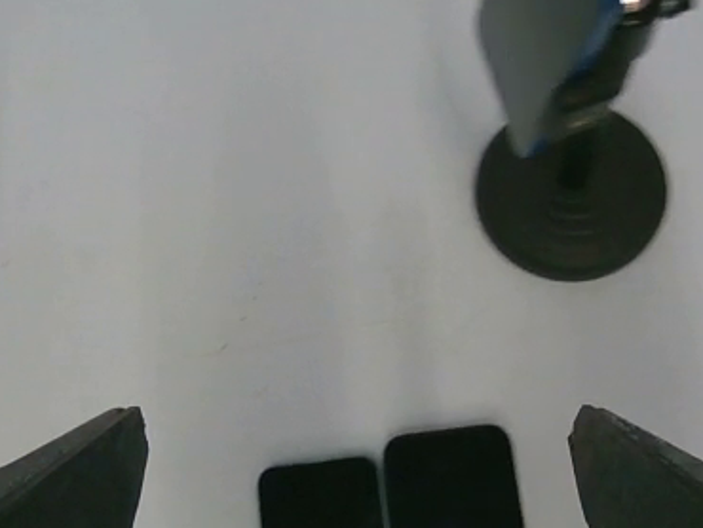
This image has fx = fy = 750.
Input: Find the distance between the surface at (341, 301) and the camera. Use cm.
Output: about 44.2 cm
Input: What's the camera depth reading for the surface at (561, 255)? Use cm.
Output: about 42.1 cm
Input: Answer this for the image: the black round-base stand near (572, 185) closer to the camera than the surface at (605, 95)?
Output: no
Input: Could you estimate how far the surface at (426, 437) is from the camera? Use cm.
Output: about 40.0 cm
Input: how far the surface at (561, 255) from the black round-base stand near (572, 185)
Use cm.
Output: about 4.1 cm
Input: Distance of the surface at (280, 274) from the lens? Use cm.
Output: about 45.4 cm
Input: Need depth of the surface at (213, 378) from the camera. Use cm.
Output: about 43.7 cm
